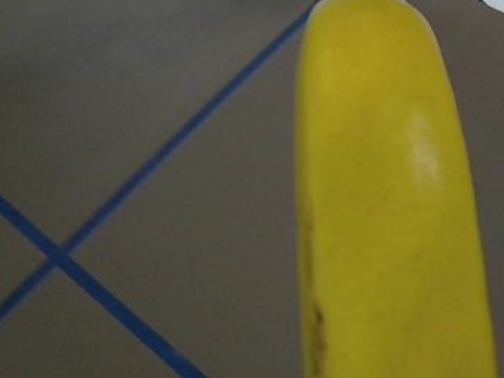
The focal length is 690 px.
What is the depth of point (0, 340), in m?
0.464
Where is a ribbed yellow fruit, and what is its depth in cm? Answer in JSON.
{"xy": [400, 365], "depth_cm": 12.4}
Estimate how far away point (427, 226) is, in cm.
13.0
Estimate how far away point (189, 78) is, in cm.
61.4
